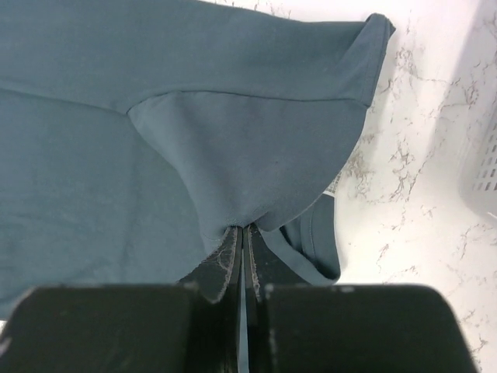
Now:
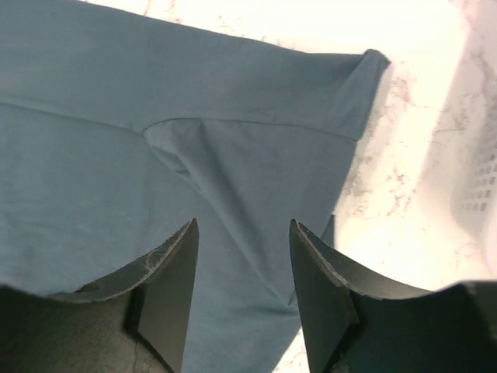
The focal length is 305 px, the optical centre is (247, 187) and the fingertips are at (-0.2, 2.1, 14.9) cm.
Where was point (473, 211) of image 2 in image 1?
[484, 191]
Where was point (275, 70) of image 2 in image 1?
[269, 41]
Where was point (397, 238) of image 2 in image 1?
[402, 222]
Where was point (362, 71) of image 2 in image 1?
[365, 37]
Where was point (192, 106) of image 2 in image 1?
[180, 83]
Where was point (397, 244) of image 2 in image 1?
[402, 228]
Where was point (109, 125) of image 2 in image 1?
[90, 106]
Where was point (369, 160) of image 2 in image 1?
[371, 139]
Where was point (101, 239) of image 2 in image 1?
[87, 229]
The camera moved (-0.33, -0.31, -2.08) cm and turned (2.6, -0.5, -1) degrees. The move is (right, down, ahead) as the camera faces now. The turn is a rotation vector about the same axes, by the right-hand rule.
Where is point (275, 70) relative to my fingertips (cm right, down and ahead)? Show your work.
In image 1: (269, 41)
Lens distortion: small
Without the rotation = (269, 41) rotated by (-2.6, 0.5, 1) degrees = (274, 58)
Disparity in y = 58 - 70 = -12 px
Pixels from centre = 58 - 187 = -129 px
Depth = (focal length × move down - pixels from centre × move ahead) / disparity = (305 × (-0.31) - (-129) × (-2.08)) / (-12) = (-94.55 - 268.32) / (-12) = -362.87 / (-12) = 30.2 cm
Right of the camera = (x - centre x) × depth / focal length = (275 - 247) × 30.2 / 305 = 2.8 cm
Down from the camera = (y - centre y) × depth / focal length = (70 - 187) × 30.2 / 305 = -11.6 cm
Offset = (right, down, depth) - fingertips = (2.8, -11.6, 30.2) - (-0.2, 2.1, 14.9) = (3.0, -13.7, 15.3) cm
Between the fingers? no
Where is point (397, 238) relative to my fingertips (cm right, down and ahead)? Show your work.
In image 1: (402, 222)
Lens distortion: small
Without the rotation = (402, 222) rotated by (-2.6, 0.5, 1) degrees = (406, 239)
Disparity in x = 406 - 397 = 9 px, too small to triangulate
Estimated depth ≈ 29.7 cm
Right of the camera ≈ 14.8 cm
Down from the camera ≈ 5.1 cm
Offset = (right, down, depth) - fingertips = (14.8, 5.1, 29.7) - (-0.2, 2.1, 14.9) = (15.0, 3.0, 14.8) cm
Between the fingers? no
